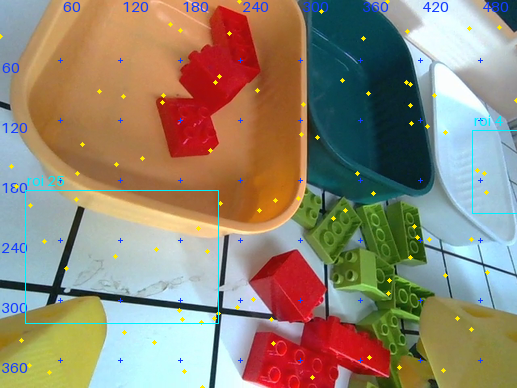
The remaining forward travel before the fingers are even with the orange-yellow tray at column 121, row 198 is 58 millimetres.
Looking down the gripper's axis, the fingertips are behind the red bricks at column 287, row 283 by 100 millimetres.
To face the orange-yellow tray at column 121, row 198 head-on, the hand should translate 63 millimetres to the left and 8 millimetres up.
